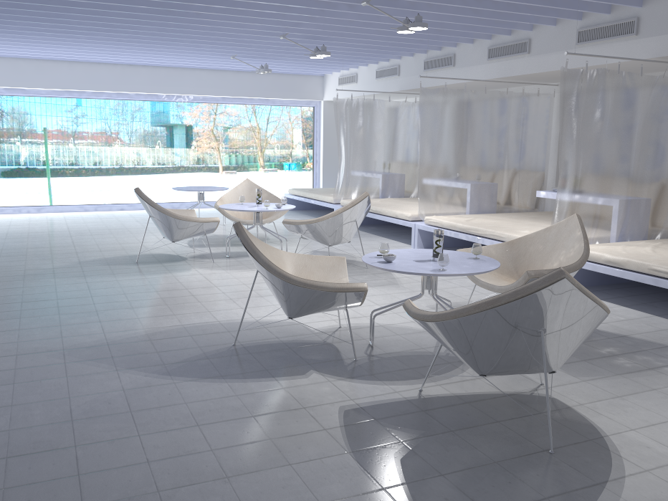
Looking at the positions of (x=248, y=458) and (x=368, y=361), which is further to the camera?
(x=368, y=361)

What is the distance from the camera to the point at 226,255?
22.3 ft

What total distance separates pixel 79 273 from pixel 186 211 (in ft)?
4.92

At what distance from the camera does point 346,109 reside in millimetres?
9234

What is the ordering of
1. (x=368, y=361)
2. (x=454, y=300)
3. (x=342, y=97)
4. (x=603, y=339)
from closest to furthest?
(x=368, y=361)
(x=603, y=339)
(x=454, y=300)
(x=342, y=97)

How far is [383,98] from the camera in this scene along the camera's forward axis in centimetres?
1130

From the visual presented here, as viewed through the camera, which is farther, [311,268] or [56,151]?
[56,151]

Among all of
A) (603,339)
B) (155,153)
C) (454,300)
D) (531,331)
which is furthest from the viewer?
(155,153)

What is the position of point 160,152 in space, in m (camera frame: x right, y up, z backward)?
(-3.48, 1.97, -12.69)

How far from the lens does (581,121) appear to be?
17.8 ft

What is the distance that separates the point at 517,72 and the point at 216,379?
5.46 meters

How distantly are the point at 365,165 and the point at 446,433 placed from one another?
7.09 metres

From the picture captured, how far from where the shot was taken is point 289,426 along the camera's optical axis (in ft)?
9.11

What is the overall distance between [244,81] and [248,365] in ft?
28.7

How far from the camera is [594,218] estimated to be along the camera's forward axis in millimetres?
5598

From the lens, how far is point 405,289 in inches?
214

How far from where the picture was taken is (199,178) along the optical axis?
13102 mm

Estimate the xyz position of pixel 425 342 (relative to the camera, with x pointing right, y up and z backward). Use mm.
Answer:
(570, -578, -3980)

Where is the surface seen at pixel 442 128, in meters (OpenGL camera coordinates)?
(1.26, 1.42, -7.42)

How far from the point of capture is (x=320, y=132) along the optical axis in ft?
40.4

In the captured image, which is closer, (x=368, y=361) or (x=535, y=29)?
(x=368, y=361)

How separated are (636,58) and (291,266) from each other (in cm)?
391

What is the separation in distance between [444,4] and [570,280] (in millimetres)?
3955
